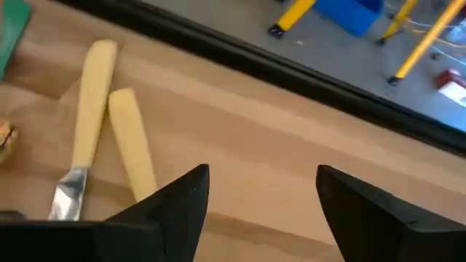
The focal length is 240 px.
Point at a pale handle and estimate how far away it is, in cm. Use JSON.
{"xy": [124, 109], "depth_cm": 16.9}
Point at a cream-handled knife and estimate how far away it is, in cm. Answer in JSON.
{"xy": [99, 62], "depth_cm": 18.3}
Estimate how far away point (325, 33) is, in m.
1.805
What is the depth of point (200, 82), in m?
0.212
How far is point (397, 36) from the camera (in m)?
2.165
